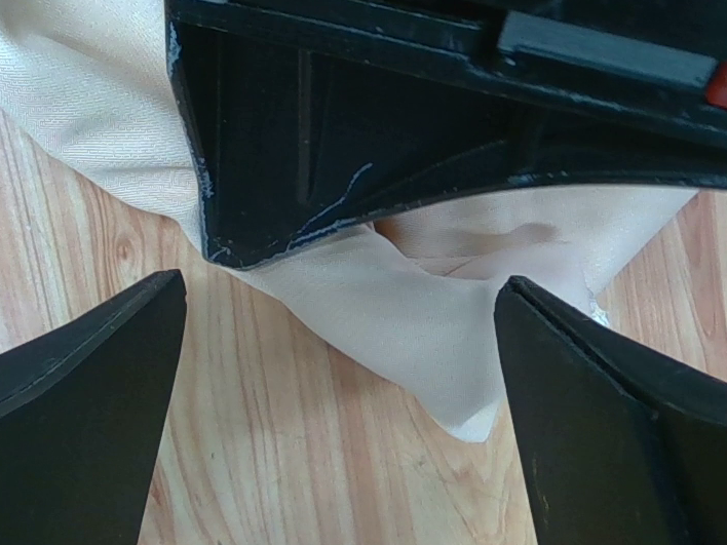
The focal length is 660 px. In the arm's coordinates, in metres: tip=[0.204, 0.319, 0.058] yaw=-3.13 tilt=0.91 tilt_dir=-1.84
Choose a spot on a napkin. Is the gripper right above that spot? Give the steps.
Napkin: pixel (30, 18)
Going straight down, the gripper lands at: (286, 272)
Offset right in the image ≈ -0.066 m
Offset up in the image ≈ 0.067 m
Image right, in the arm's axes = (cos(yaw), sin(yaw)) = (cos(-3.13), sin(-3.13)) = (-1.000, -0.012)
Image up, in the arm's axes = (-sin(yaw), cos(yaw)) = (0.012, -1.000)
Move = offset right × image right + offset up × image up = -0.066 × (-1.000, -0.012) + 0.067 × (0.012, -1.000) = (0.067, -0.066) m
New position = tip + move = (0.204, 0.319) + (0.067, -0.066) = (0.271, 0.253) m
Length of the move = √(0.067² + (-0.066)²) = 0.094 m
Lined up (within 0.02 m)? 0.094 ≥ 0.02, so no
